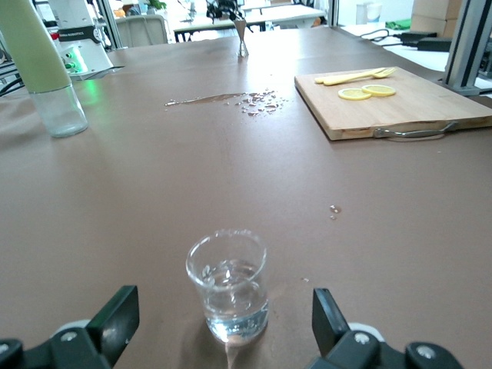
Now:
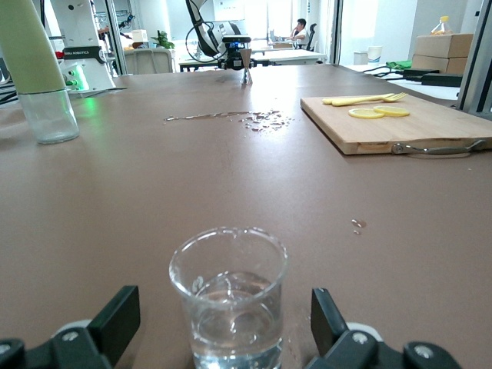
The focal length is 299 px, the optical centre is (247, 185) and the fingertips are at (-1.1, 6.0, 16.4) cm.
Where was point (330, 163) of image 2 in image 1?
[317, 149]
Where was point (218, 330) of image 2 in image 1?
[222, 303]
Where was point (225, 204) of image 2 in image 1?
[225, 195]
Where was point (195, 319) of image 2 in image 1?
[205, 296]
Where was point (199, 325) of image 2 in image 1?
[208, 300]
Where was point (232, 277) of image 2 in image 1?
[229, 263]
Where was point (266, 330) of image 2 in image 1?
[256, 298]
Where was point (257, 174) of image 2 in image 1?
[253, 164]
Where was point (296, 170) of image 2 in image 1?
[286, 158]
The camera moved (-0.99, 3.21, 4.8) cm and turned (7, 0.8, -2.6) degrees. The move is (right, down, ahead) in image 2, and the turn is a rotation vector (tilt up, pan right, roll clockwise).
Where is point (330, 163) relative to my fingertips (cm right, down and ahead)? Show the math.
Same point in image 1: (317, 149)
Lens distortion: small
Corrected for the turn = (317, 149) rotated by (-7, -0.8, 2.6) degrees = (313, 189)
Disparity in y = 189 - 163 = 26 px
Pixels from centre = 189 - 185 = 4 px
Depth = (focal length * move down - pixels from centre * move ahead) / disparity = (299 * 3.21 - 4 * 4.8) / 26 = (959.79 - 19.2) / 26 = 940.59 / 26 = 36.2 cm
Right of the camera = (x - centre x) * depth / focal length = (330 - 247) * 36.2 / 299 = 10.0 cm
Down from the camera = (y - centre y) * depth / focal length = (163 - 185) * 36.2 / 299 = -2.7 cm
From the fingertips = (right, down, depth) - fingertips = (10.0, -2.7, 36.2) - (-1.1, 6.0, 16.4) = (11.1, -8.7, 19.8) cm
Between the fingers? no
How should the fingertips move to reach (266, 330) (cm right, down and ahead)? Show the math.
Same point in image 1: (256, 298)
Lens distortion: small
Corrected for the turn = (256, 298) rotated by (-7, -0.8, 2.6) degrees = (246, 342)
Disparity in x = 246 - 266 = -20 px
Pixels from centre = 246 - 247 = -1 px
Depth = (focal length * move right - pixels from centre * move ahead) / disparity = (299 * (-0.99) - (-1) * 4.8) / (-20) = (-296.01 - (-4.8)) / (-20) = -291.21 / (-20) = 14.6 cm
Right of the camera = (x - centre x) * depth / focal length = (266 - 247) * 14.6 / 299 = 0.9 cm
Down from the camera = (y - centre y) * depth / focal length = (330 - 185) * 14.6 / 299 = 7.1 cm
From the fingertips = (right, down, depth) - fingertips = (0.9, 7.1, 14.6) - (-1.1, 6.0, 16.4) = (2.0, 1.1, -1.8) cm
Between the fingers? yes
